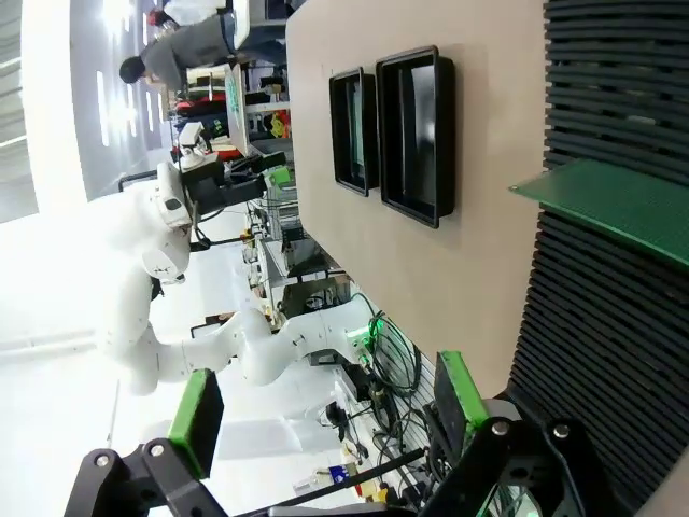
- I want to know how far pixel (307, 114) is from the camera.
- around 2.9 ft
- What's the camera's distance to pixel (253, 27)?
- around 5.3 ft
- Estimate the camera's range to pixel (169, 26).
- around 11.3 ft
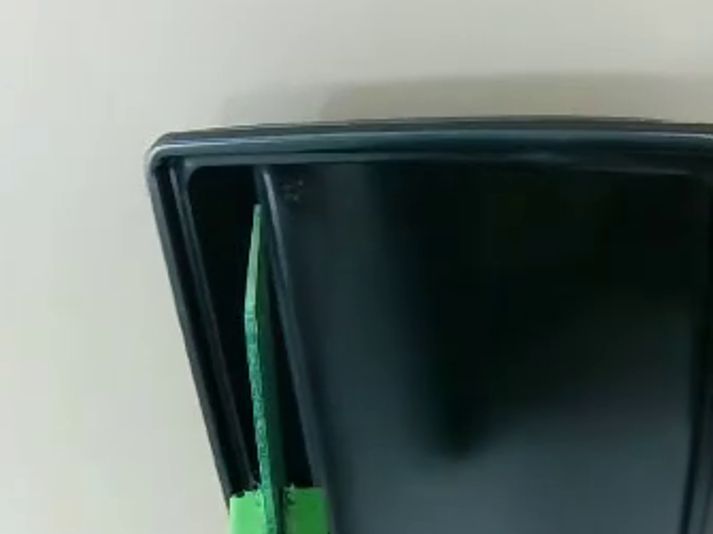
- I want to know how far pixel (216, 369) is from the camera.
- around 0.7 ft
- What's the camera's distance to pixel (75, 337)?
- around 0.9 ft
- Estimate the camera's range to pixel (609, 332).
- around 0.5 ft
